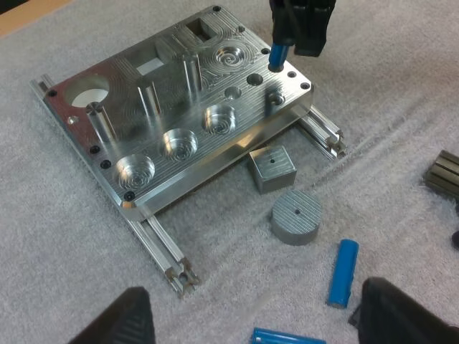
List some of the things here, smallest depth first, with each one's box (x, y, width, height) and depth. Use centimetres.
silver metal block: [271, 190, 50, 56], 42.7 cm
silver metal block: [32, 7, 281, 214], 45.6 cm
silver metal block: [248, 146, 49, 48], 45.7 cm

